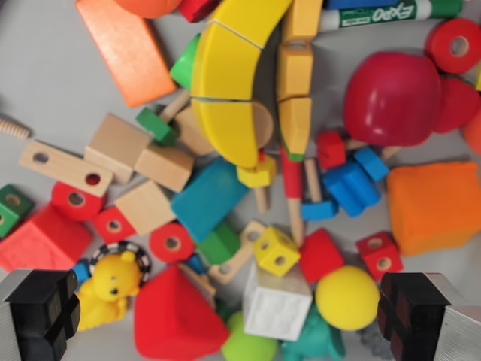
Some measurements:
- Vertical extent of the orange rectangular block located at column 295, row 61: 4.8 cm
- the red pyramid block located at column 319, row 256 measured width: 4.1 cm
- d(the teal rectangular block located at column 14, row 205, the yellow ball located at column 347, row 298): 32.2 cm
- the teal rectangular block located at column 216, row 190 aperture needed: 4.7 cm
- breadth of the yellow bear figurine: 5.0 cm
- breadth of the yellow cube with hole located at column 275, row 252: 4.4 cm
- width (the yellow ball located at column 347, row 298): 6.0 cm
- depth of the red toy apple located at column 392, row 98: 28.7 cm
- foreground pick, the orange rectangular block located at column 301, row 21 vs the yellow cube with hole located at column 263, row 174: the orange rectangular block
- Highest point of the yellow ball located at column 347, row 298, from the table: 6.5 cm
